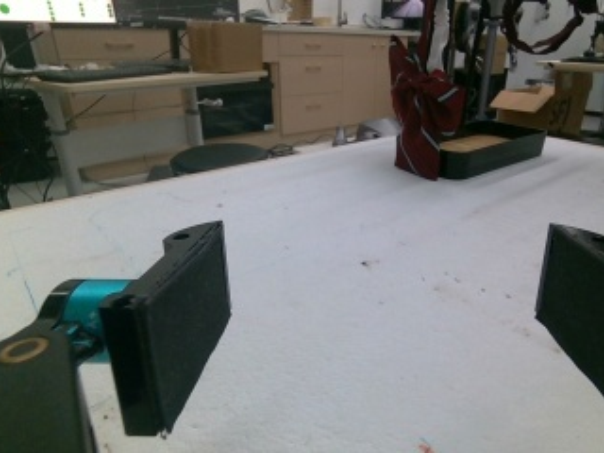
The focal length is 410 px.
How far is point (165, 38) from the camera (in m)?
2.290
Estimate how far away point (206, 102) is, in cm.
204.7
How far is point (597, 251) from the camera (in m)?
0.080
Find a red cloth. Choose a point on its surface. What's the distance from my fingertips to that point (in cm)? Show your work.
Where the fingertips would meet: at (378, 253), depth ≈ 11.4 cm
Red cloth: at (427, 99), depth ≈ 39.6 cm
Ahead = object depth - fingertip depth = 39.6 - 11.4 = 28.2 cm
Right of the fingertips ≈ 7.1 cm
Down from the fingertips ≈ -13.1 cm
Total distance = √(ahead² + right² + down²) = √(28.2² + 7.1² + (-13.1)²) = 31.9 cm
